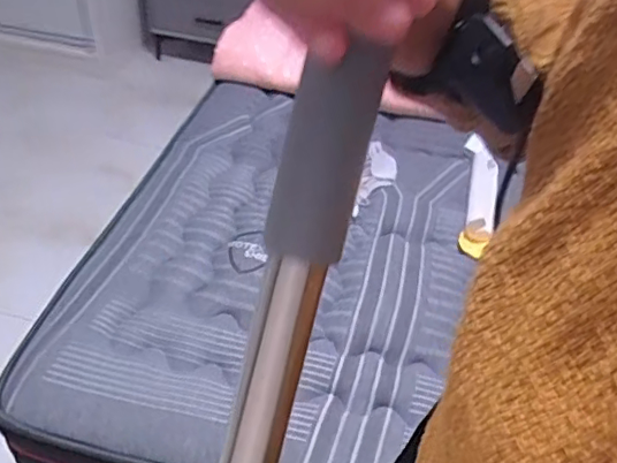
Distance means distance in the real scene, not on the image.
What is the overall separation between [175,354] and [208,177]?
0.397 meters

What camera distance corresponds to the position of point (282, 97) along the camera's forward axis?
4.720 feet

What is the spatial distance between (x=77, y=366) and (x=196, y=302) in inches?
7.93

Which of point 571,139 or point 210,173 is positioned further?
point 210,173

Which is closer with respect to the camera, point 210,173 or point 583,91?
point 583,91

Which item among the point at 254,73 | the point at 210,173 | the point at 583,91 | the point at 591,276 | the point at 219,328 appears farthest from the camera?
the point at 254,73

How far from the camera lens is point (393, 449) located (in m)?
0.854

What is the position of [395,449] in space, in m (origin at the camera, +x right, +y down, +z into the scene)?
(0.116, 0.290, 0.854)

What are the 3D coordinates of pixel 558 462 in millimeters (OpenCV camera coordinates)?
(90, 83, 230)

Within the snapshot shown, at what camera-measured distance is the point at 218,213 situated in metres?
1.166

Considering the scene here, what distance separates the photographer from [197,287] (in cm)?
104.6

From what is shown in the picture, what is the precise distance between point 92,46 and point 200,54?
1.267 feet

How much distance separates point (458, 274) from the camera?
1.093m

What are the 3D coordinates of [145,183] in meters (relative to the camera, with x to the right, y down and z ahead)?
(-0.301, -0.088, 1.186)

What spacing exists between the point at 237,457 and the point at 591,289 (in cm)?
15.5

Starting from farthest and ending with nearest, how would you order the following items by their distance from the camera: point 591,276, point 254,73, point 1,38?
point 1,38 > point 254,73 > point 591,276

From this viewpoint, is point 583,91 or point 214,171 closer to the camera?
point 583,91

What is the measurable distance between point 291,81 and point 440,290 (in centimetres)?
61.0

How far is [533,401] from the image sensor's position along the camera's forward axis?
24.5 centimetres

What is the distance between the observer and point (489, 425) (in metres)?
0.255

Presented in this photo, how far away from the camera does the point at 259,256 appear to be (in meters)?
1.091

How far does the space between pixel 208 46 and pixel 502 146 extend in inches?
81.49

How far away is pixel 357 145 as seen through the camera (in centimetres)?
23.7
